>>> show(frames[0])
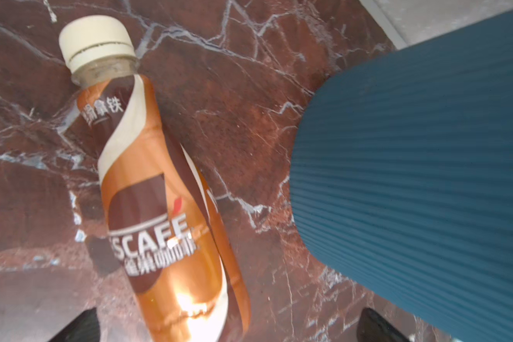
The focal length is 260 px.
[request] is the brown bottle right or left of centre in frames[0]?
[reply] left
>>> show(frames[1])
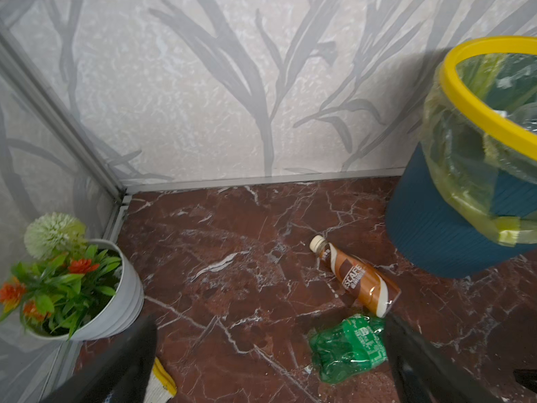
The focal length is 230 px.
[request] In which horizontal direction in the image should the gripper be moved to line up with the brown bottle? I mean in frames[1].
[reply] right
